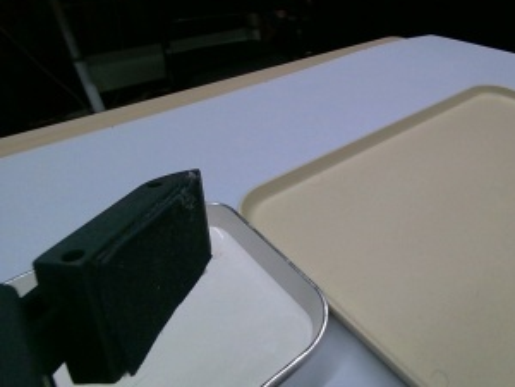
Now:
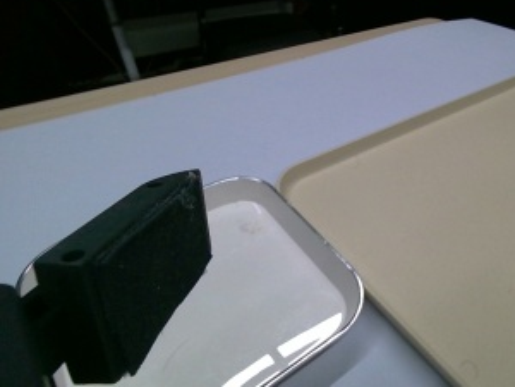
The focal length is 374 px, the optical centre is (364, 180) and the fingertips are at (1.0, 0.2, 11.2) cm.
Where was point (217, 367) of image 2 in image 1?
out of view
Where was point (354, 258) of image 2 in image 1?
[318, 276]
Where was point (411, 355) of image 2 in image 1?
[380, 369]
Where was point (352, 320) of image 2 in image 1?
[317, 340]
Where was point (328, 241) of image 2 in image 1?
[291, 260]
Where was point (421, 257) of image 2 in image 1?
[387, 269]
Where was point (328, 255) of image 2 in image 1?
[292, 274]
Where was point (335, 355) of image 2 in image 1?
[302, 376]
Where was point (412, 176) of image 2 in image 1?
[377, 189]
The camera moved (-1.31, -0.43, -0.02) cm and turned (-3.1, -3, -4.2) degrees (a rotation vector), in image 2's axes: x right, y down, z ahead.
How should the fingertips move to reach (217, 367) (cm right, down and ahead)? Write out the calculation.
Match in image 1: out of view, so can't triangulate
Estimated depth ≈ 18.2 cm
Right of the camera = (x - centre x) × depth / focal length = (217 - 364) × 18.2 / 374 = -7.2 cm
Down from the camera = (y - centre y) × depth / focal length = (367 - 180) × 18.2 / 374 = 9.1 cm
Offset = (right, down, depth) - fingertips = (-7.2, 9.1, 18.2) - (1.0, 0.2, 11.2) = (-8.2, 8.9, 7.0) cm
Between the fingers? no
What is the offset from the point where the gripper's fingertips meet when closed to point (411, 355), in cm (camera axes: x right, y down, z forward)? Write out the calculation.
Match in image 1: (380, 369)
Lens distortion: small
With the camera's turn undone = (380, 369) rotated by (3.1, 3, 4.2) degrees = (386, 346)
Disparity in x = 386 - 411 = -25 px
Pixels from centre = 386 - 364 = 22 px
Depth = (focal length × move right - pixels from centre × move ahead) / disparity = (374 × (-1.31) - 22 × (-0.02)) / (-25) = (-489.94 - (-0.44)) / (-25) = -489.5 / (-25) = 19.6 cm
Right of the camera = (x - centre x) × depth / focal length = (411 - 364) × 19.6 / 374 = 2.5 cm
Down from the camera = (y - centre y) × depth / focal length = (355 - 180) × 19.6 / 374 = 9.2 cm
Offset = (right, down, depth) - fingertips = (2.5, 9.2, 19.6) - (1.0, 0.2, 11.2) = (1.5, 9.0, 8.4) cm
Between the fingers? no
